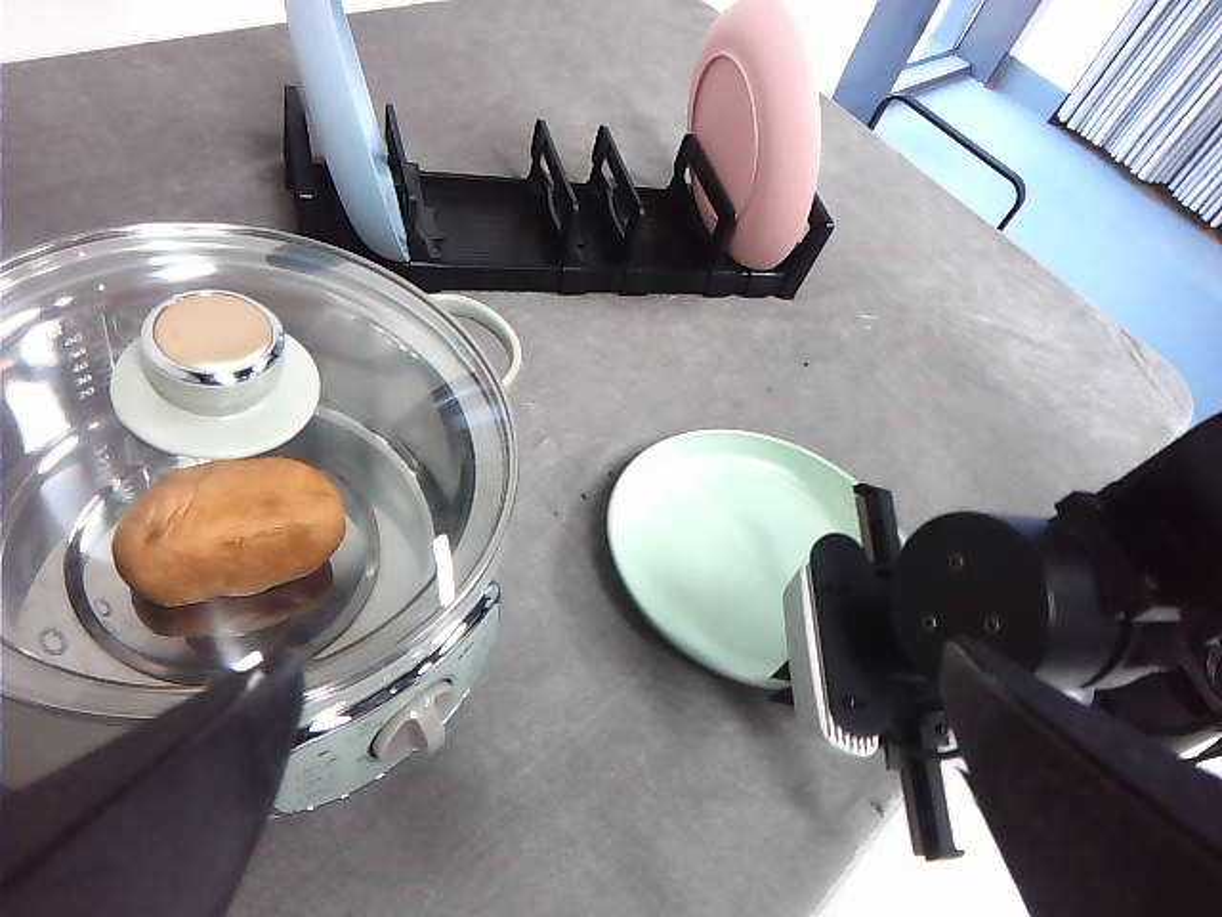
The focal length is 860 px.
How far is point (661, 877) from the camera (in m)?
0.43
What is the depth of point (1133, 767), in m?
0.09
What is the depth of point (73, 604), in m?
0.40
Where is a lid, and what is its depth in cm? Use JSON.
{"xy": [409, 428], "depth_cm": 46.5}
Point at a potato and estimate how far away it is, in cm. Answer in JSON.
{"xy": [239, 526], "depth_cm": 37.3}
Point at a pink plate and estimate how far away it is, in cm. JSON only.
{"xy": [753, 109], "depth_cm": 62.5}
